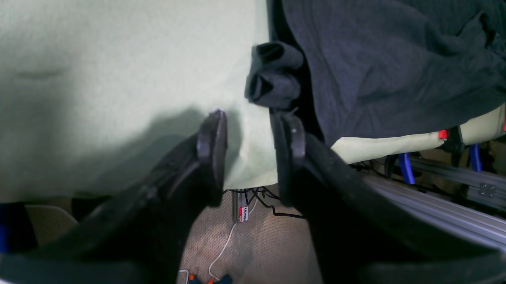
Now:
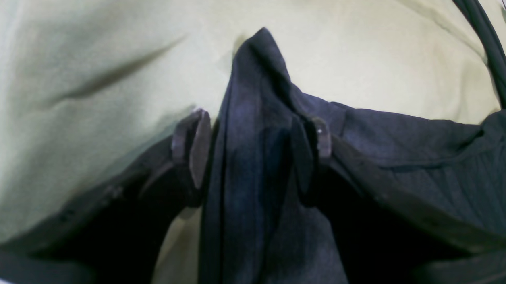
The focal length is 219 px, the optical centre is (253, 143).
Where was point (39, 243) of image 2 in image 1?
on the gripper
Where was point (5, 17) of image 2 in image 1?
out of view
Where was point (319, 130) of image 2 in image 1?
on the gripper
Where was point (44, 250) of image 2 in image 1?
on the gripper
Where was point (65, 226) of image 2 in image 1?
on the gripper
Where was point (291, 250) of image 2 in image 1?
out of view
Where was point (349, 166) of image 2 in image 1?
on the gripper
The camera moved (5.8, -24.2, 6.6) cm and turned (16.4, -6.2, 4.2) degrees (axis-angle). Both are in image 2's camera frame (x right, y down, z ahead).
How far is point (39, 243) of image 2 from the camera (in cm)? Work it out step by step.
Match in image 1: it moves with the camera, so can't triangulate
Depth by eye ≈ 4.6 cm
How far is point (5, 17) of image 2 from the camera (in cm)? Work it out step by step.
Match in image 1: out of view, so can't triangulate
Depth by eye ≈ 9.8 cm
